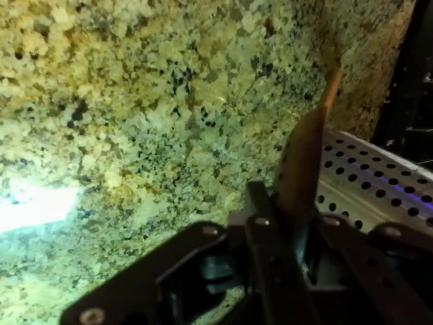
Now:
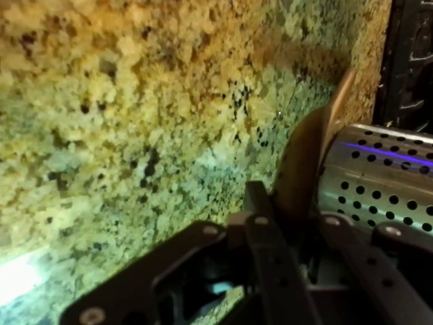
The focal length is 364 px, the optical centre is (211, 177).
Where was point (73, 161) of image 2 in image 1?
[6, 92]
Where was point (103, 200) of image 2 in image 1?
[30, 127]
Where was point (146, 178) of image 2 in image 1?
[73, 121]
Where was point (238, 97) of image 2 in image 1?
[179, 76]
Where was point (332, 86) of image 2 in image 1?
[309, 88]
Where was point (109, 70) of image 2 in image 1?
[42, 31]
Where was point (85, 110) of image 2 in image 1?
[19, 57]
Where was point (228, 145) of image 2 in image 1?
[165, 115]
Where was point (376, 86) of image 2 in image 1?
[380, 100]
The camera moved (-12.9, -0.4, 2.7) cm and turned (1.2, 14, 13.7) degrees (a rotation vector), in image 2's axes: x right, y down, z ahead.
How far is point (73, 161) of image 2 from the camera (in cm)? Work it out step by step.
In image 1: (6, 92)
Lens distortion: small
With the camera's turn undone = (6, 92) rotated by (-1.2, -14, -13.7) degrees = (-149, 157)
Parallax in x = -149 - 73 = -222 px
Pixels from centre = -149 - 211 = -360 px
Depth = (focal length · move right - pixels from centre · move ahead) / parallax = (364 · (-12.9) - (-360) · 2.7) / (-222) = (-4695.6 - (-972)) / (-222) = -3723.6 / (-222) = 16.8 cm
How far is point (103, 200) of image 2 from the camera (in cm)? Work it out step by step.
In image 1: (30, 127)
Lens distortion: small
With the camera's turn undone = (30, 127) rotated by (-1.2, -14, -13.7) degrees = (-106, 190)
Parallax in x = -106 - 103 = -209 px
Pixels from centre = -106 - 211 = -317 px
Depth = (focal length · move right - pixels from centre · move ahead) / parallax = (364 · (-12.9) - (-317) · 2.7) / (-209) = (-4695.6 - (-855.9)) / (-209) = -3839.7 / (-209) = 18.4 cm
